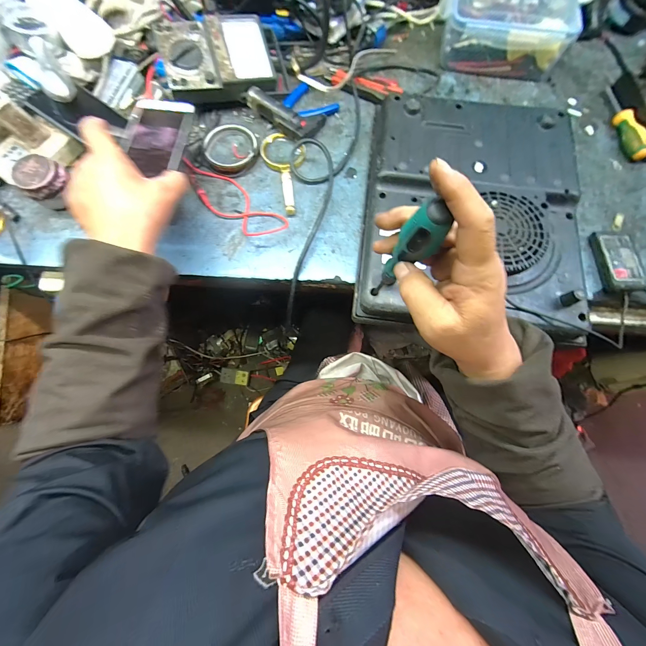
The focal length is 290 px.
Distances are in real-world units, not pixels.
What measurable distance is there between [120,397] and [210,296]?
37.19 inches

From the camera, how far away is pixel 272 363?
118.8cm

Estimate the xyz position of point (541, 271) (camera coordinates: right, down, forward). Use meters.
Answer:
(0.279, -0.066, 0.367)

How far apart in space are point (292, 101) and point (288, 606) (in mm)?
627

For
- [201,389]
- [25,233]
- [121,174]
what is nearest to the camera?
[121,174]

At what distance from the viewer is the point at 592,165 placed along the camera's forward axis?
48.1 centimetres

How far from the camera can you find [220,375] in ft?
3.773

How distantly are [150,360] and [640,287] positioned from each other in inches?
24.88

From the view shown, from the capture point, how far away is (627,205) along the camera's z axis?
1.491 ft

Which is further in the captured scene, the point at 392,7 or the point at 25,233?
the point at 392,7

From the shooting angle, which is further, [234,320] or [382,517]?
[234,320]

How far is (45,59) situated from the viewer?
42.0 cm

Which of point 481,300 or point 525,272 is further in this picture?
point 525,272

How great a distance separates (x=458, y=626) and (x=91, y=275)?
1.235 ft

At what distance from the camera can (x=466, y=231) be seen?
18.6 centimetres

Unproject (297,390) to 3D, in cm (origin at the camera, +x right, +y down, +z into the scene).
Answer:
(-3.9, 10.5, 44.5)

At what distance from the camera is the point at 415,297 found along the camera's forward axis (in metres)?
0.226

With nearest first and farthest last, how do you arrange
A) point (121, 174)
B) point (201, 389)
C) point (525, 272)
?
point (121, 174) → point (525, 272) → point (201, 389)

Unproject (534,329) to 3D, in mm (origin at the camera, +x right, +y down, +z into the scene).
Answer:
(197, 6, 268)

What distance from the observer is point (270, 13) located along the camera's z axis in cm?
50.1

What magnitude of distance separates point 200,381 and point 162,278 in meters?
0.904

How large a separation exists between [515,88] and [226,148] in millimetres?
524

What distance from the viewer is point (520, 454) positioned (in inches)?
10.53
